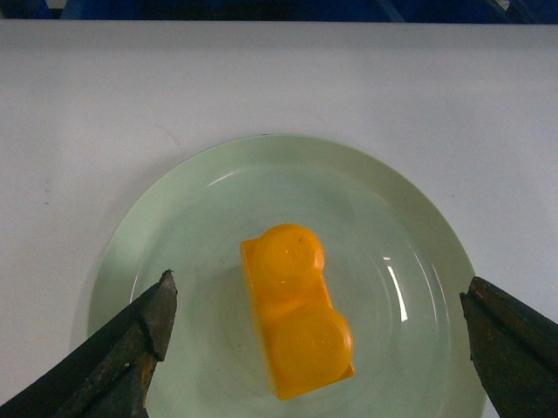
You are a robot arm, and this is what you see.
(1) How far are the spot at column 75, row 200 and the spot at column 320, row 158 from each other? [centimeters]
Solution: 13.6 centimeters
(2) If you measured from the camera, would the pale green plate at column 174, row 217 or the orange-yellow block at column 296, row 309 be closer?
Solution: the orange-yellow block
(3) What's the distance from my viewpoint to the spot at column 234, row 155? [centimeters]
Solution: 19.5 centimeters
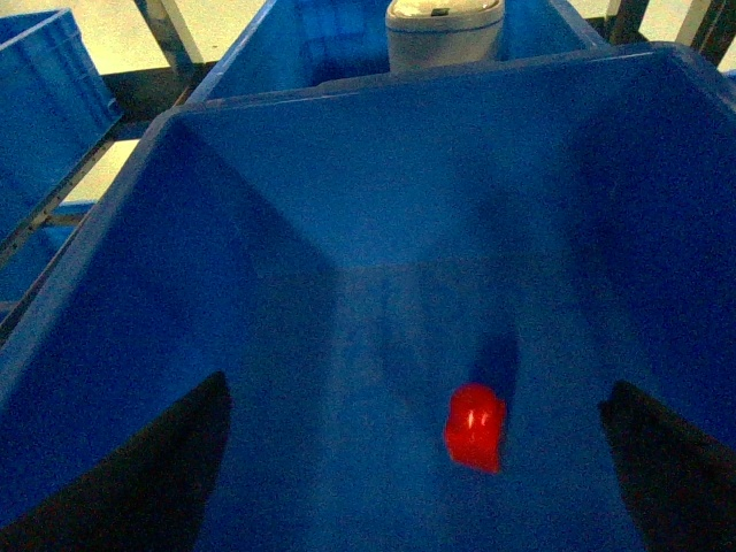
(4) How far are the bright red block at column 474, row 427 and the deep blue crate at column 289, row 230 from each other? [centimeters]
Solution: 22.8 centimeters
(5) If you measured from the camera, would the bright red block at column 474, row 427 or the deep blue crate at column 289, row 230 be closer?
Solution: the bright red block
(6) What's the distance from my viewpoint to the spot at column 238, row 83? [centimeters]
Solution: 44.3 centimeters
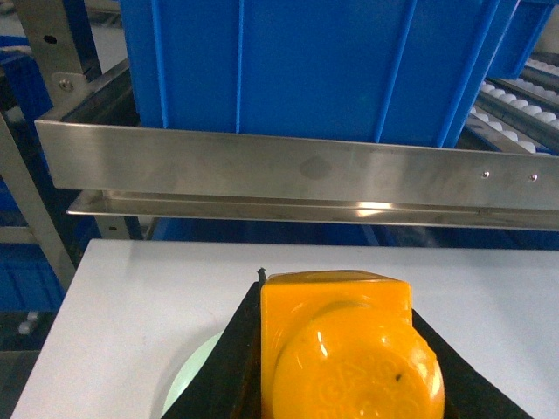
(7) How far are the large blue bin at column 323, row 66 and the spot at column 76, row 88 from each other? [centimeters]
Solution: 30.0 centimeters
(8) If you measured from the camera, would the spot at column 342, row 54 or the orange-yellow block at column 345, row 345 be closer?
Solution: the orange-yellow block at column 345, row 345
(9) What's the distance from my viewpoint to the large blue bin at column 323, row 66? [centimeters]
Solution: 30.0 centimeters
